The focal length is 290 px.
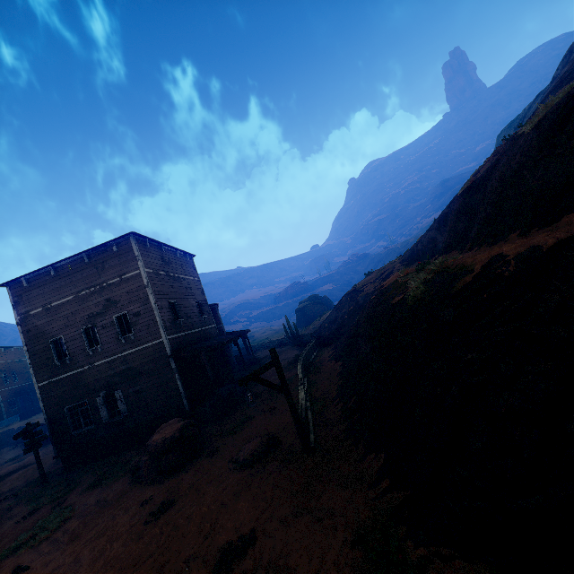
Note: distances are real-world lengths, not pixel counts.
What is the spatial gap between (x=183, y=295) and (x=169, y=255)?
9.68 ft

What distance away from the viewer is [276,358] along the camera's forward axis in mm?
8344

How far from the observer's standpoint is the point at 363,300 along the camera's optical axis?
2592 cm

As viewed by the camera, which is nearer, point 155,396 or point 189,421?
point 189,421

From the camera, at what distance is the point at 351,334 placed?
52.9ft

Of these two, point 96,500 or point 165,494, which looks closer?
point 165,494

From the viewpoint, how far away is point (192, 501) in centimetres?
811

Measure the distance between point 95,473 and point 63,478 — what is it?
7.94 feet

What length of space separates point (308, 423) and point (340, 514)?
157 inches

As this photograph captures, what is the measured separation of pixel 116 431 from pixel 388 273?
23434mm

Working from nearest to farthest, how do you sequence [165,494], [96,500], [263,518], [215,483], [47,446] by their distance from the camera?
[263,518], [215,483], [165,494], [96,500], [47,446]

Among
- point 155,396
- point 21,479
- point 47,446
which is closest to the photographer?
point 155,396

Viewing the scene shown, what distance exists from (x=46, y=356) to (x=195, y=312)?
8584 millimetres

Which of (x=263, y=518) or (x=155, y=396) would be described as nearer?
(x=263, y=518)

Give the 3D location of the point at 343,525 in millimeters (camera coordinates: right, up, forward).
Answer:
(1014, -4307, 5191)

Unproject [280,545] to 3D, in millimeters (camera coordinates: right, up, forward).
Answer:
(-123, -4719, 5234)

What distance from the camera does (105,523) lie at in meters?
8.65

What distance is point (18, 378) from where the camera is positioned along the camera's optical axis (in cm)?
4453

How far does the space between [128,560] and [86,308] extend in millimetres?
13143

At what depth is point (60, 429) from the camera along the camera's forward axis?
52.1 ft

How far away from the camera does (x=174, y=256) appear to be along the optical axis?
2056 cm

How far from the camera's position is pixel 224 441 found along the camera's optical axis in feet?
38.2

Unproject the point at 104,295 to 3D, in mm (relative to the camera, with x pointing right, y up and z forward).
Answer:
(-10160, -474, 15977)
